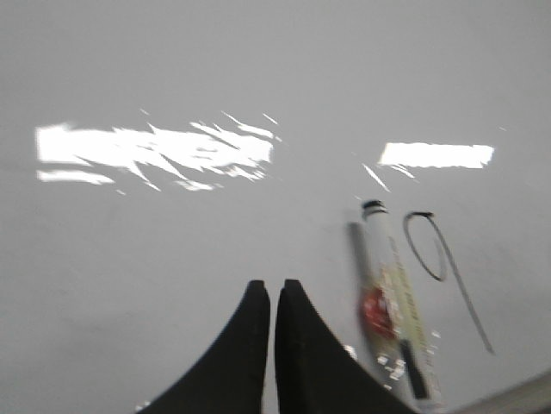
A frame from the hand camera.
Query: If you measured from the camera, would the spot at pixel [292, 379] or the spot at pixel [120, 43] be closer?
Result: The spot at pixel [292, 379].
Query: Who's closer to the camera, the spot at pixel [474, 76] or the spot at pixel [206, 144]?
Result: The spot at pixel [206, 144].
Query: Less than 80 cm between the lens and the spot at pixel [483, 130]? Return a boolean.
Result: True
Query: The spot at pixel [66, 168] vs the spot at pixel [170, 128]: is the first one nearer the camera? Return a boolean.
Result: True
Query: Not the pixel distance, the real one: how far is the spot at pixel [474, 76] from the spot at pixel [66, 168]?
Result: Roughly 39.9 cm.
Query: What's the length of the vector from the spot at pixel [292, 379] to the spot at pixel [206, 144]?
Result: Roughly 18.9 cm.
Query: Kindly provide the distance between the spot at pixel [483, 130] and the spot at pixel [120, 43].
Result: Roughly 32.8 cm.
